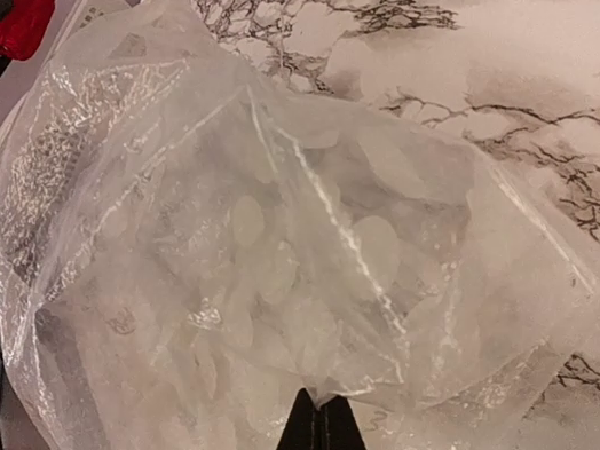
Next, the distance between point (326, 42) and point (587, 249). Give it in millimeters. 180
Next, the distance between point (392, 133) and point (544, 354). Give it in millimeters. 109
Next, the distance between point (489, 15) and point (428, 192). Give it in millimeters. 92
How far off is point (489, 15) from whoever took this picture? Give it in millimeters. 150
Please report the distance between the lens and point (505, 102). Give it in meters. 0.139
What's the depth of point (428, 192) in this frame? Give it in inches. 5.8
